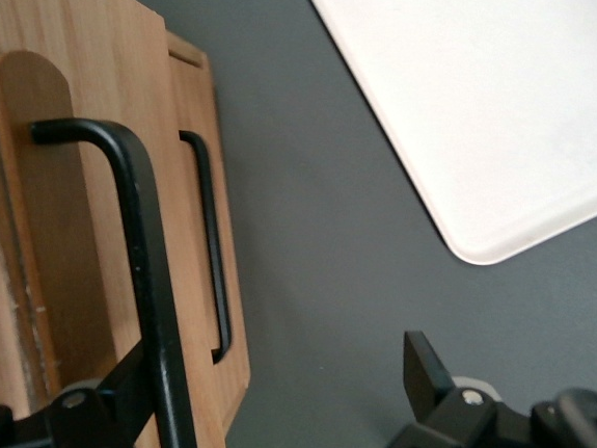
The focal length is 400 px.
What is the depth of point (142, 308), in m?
0.12
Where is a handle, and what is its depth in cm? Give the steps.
Pixel: (188, 136)
Edges: (192, 132), (225, 353)
Apparent size = sqrt((225 - 192)^2 + (353 - 132)^2) = 223 px
True size: about 15.9 cm
Distance from the camera = focal length * true size / apparent size = 400 * 15.9 / 223 = 28.5 cm
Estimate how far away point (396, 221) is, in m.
0.39
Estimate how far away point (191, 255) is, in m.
0.23
